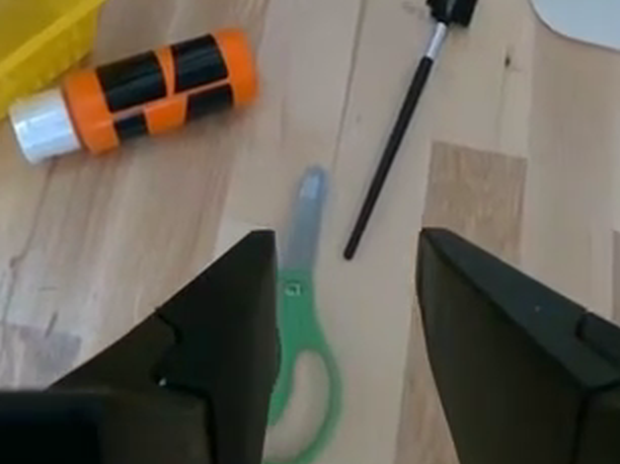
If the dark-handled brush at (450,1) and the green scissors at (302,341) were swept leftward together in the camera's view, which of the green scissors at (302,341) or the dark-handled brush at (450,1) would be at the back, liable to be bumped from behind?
the dark-handled brush
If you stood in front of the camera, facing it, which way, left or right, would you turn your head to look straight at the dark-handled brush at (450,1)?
left
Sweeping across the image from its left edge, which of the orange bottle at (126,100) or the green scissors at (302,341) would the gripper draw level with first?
the orange bottle
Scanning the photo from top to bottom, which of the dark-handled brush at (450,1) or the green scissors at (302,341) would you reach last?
the green scissors
